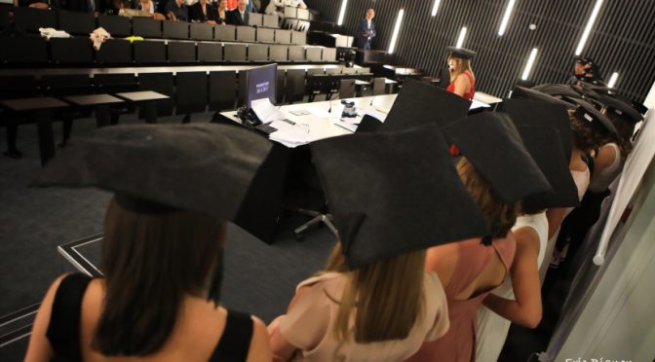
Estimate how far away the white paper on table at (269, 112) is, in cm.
384.6
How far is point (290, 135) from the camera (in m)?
3.619
